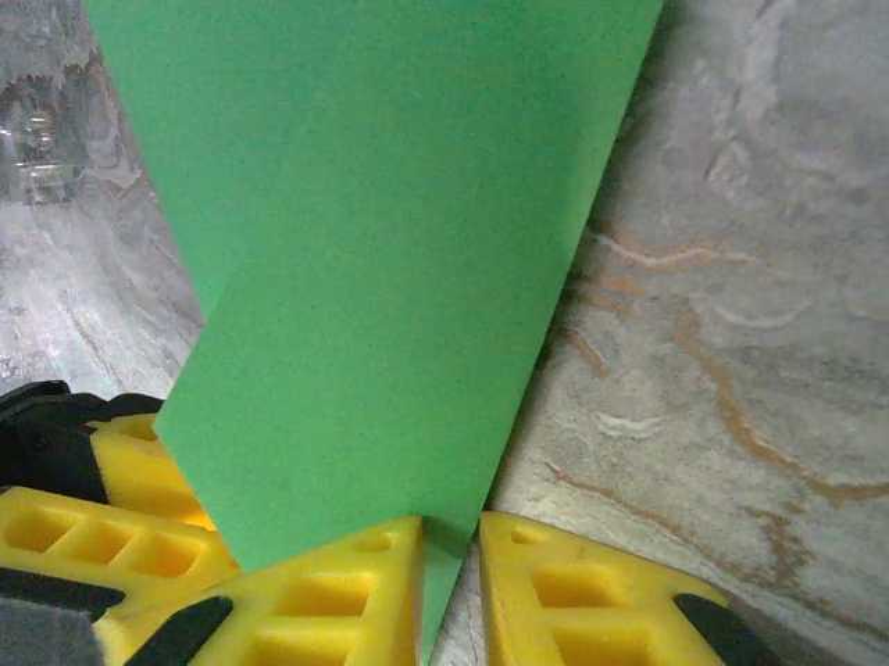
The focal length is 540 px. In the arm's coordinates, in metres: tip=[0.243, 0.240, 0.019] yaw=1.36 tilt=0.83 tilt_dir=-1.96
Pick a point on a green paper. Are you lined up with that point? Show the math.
Green paper: at (350, 387)
Going straight down, the gripper lands at: (452, 538)
Offset right in the picture ≈ -0.013 m
Offset up in the picture ≈ 0.027 m
Picture right, in the arm's axes = (cos(yaw), sin(yaw)) = (cos(1.36), sin(1.36)) = (0.209, 0.978)
Picture up, in the arm's axes = (-sin(yaw), cos(yaw)) = (-0.978, 0.209)
Move = offset right × picture right + offset up × picture up = -0.013 × (0.209, 0.978) + 0.027 × (-0.978, 0.209) = (-0.029, -0.007) m
Goal = tip + move = (0.243, 0.240) + (-0.029, -0.007) = (0.214, 0.233) m
Distance to move = √((-0.029)² + (-0.007)²) = 0.030 m
Lined up (within 0.02 m)? 0.030 ≥ 0.02, so no
